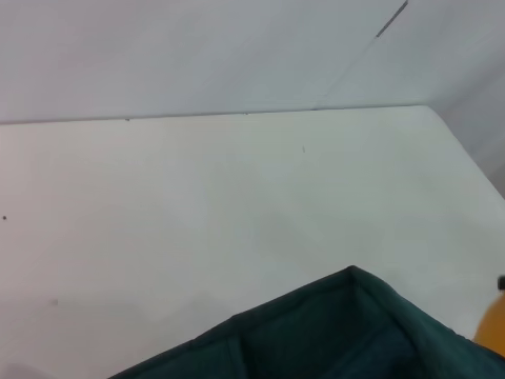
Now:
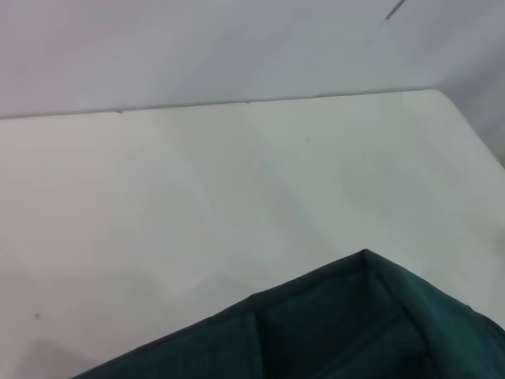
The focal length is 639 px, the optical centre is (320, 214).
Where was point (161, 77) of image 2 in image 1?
[166, 86]
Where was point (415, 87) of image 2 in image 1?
[404, 103]
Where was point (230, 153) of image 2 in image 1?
[229, 159]
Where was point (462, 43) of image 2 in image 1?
[449, 62]
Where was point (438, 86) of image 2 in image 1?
[427, 103]
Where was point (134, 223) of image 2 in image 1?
[139, 221]
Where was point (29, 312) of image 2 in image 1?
[43, 298]
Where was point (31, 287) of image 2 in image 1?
[44, 276]
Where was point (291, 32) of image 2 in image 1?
[288, 46]
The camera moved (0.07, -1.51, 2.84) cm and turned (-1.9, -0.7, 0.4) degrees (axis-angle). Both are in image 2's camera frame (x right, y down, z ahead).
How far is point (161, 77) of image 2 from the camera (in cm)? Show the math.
In image 1: (166, 86)
Lens distortion: small
Corrected for the turn = (166, 86) rotated by (1.9, 0.7, -0.4) degrees = (172, 65)
Parallax in y = 65 − 77 = -12 px
Pixels from centre = 65 − 214 = -149 px
Depth = (focal length × move down − pixels from centre × move ahead) ÷ parallax = (639 × (-1.51) − (-149) × 2.84) ÷ (-12) = (-964.89 − (-423.16)) ÷ (-12) = -541.73 ÷ (-12) = 45.1 cm
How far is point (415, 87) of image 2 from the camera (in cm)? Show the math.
In image 1: (404, 103)
Lens distortion: small
Corrected for the turn = (404, 103) rotated by (1.9, 0.7, -0.4) degrees = (412, 80)
Parallax in y = 80 − 87 = -7 px, too small to triangulate
Estimated depth ≈ 78.7 cm
